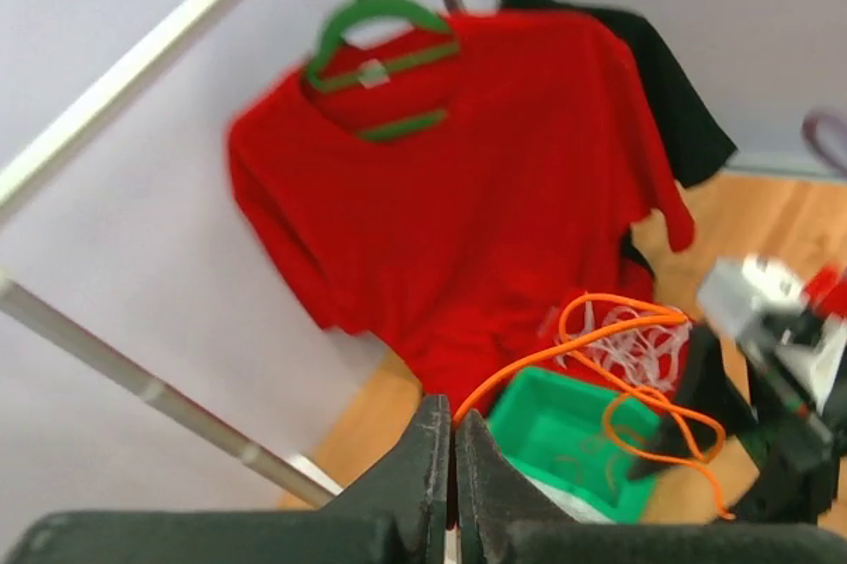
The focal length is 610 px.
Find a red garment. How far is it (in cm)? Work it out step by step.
Position in the image: (434, 232)
Edge pixels: (296, 292), (632, 60)
Apparent span = sqrt((632 - 296)**2 + (292 - 60)**2) = 408 px
True span ~ 46.5 cm
Distance from the camera = focal length * true span / apparent span = 610 * 46.5 / 408 = 69.5 cm
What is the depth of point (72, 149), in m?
0.389
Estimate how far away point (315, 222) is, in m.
0.703
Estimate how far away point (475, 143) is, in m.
0.627
